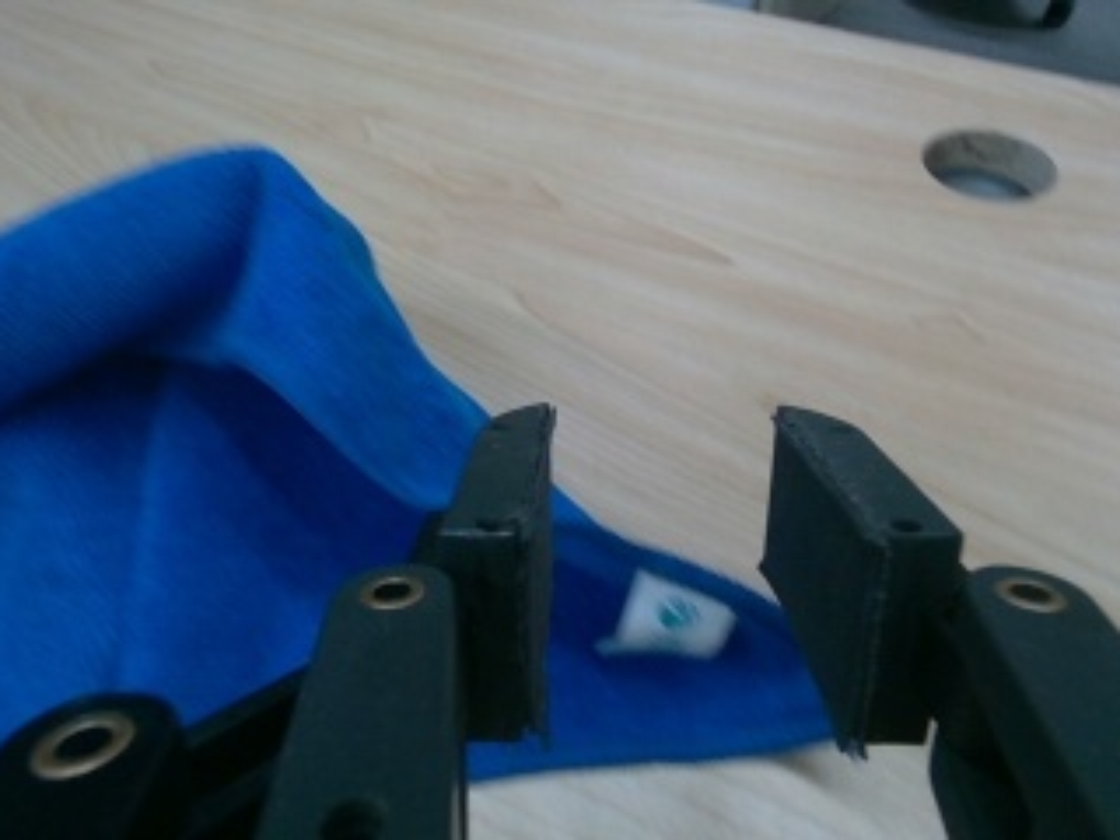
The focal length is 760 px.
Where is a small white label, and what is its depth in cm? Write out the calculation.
Pixel: (677, 621)
Endpoints: (624, 613), (719, 649)
Span in pixels = √((719 - 624)² + (649 - 613)²) = 102 px
Real span ≈ 2.3 cm
Distance = focal length × real span / span in pixels = 760 × 2.3 / 102 = 17.1 cm
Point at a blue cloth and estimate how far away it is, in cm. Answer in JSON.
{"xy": [169, 428], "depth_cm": 20.9}
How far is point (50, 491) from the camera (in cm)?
20.3
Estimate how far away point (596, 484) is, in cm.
21.0
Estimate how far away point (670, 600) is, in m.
0.176
